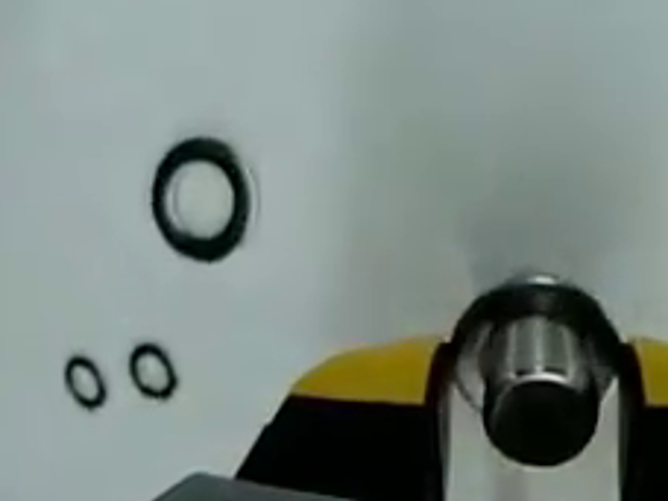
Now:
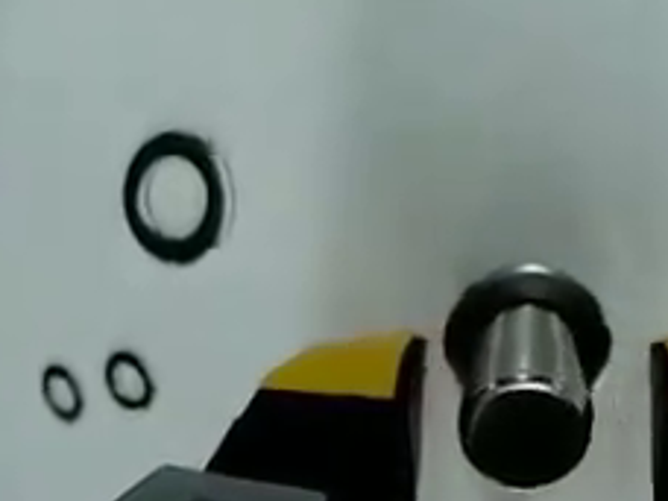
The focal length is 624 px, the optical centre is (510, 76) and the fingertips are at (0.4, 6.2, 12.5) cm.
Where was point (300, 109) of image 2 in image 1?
[320, 121]
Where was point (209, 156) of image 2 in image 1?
[235, 162]
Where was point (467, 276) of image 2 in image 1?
[480, 284]
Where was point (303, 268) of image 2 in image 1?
[319, 267]
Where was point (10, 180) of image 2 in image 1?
[33, 178]
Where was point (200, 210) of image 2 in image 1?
[227, 212]
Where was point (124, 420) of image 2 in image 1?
[147, 408]
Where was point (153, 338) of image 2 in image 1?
[178, 331]
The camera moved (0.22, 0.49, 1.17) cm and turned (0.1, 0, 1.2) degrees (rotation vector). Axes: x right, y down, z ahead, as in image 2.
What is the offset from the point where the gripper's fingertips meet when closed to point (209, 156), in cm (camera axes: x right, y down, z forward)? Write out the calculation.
Match in image 1: (235, 162)
Lens distortion: too large to triangulate
Depth by eye ≈ 14.6 cm
Right of the camera ≈ -7.7 cm
Down from the camera ≈ 2.1 cm
Offset = (right, down, depth) - fingertips = (-7.7, 2.1, 14.6) - (0.4, 6.2, 12.5) = (-8.1, -4.1, 2.1) cm
Between the fingers? no
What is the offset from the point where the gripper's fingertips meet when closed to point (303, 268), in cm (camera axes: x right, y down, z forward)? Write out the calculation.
Match in image 1: (319, 267)
Lens distortion: too large to triangulate
Depth by eye ≈ 14.0 cm
Right of the camera ≈ -5.0 cm
Down from the camera ≈ 4.6 cm
Offset = (right, down, depth) - fingertips = (-5.0, 4.6, 14.0) - (0.4, 6.2, 12.5) = (-5.4, -1.6, 1.5) cm
Between the fingers? no
